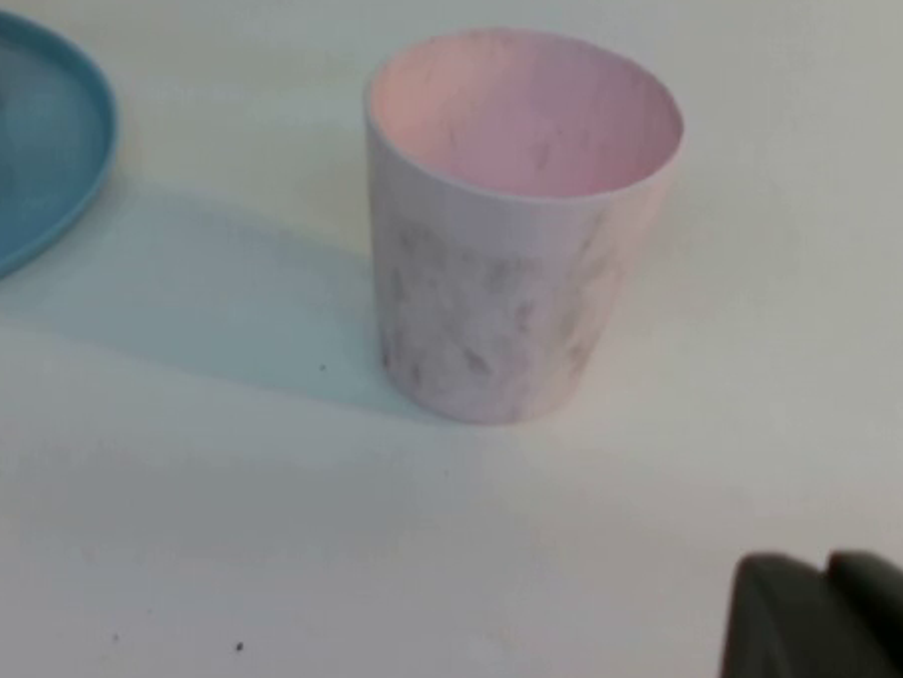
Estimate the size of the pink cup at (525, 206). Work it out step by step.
Actual size ~ 10.6 cm
Edge pixels: (525, 32), (525, 417)
Size in the image = 417 - 32 = 385 px
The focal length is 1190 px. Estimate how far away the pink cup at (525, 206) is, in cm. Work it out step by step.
Distance = focal length * actual size / size in the image = 1190 * 10.6 / 385 = 32.8 cm
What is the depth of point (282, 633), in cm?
28.8
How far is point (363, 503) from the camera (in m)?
0.319
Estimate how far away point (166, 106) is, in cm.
46.2
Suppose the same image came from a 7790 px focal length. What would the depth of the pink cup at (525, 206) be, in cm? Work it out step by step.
Distance = focal length * actual size / size in the image = 7790 * 10.6 / 385 = 214.5 cm
